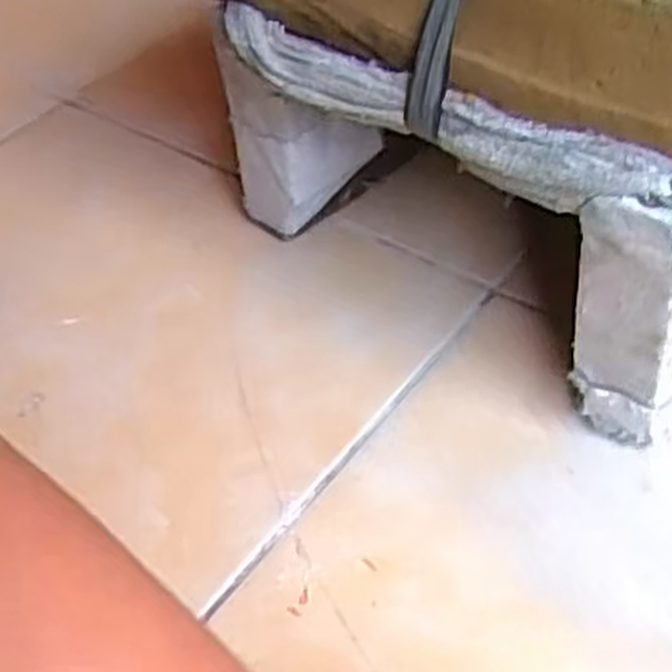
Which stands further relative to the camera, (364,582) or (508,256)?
(508,256)

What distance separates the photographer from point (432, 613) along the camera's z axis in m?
0.429

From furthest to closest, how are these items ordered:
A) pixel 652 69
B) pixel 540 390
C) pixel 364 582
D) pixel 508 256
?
pixel 508 256
pixel 540 390
pixel 364 582
pixel 652 69

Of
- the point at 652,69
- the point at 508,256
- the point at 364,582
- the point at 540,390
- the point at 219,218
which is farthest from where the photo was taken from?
the point at 219,218

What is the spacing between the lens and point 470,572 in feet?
1.448

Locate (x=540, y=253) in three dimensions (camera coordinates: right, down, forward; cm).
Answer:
(12.8, -5.2, 57.6)

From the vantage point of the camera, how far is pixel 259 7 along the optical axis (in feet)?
1.664

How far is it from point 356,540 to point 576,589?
0.109 metres

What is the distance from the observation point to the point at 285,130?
55.0 centimetres

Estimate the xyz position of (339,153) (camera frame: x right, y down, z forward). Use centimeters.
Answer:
(0.3, -11.6, 59.4)

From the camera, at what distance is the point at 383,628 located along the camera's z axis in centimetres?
42.7

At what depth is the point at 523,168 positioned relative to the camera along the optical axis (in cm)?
40.9

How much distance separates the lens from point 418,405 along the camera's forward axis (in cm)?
52.7

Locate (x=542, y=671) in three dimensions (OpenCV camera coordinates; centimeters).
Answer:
(9.1, 14.8, 40.3)

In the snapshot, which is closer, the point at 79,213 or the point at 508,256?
the point at 508,256

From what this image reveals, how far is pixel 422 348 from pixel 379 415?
6.1cm

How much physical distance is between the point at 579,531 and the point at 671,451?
0.071m

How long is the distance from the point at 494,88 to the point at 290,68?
0.367 ft

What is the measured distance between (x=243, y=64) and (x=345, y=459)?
22.3 cm

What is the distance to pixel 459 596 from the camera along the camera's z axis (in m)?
0.433

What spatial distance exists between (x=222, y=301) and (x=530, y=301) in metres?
0.193

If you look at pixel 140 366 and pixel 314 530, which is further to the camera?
pixel 140 366

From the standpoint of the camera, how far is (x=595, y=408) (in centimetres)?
47.6
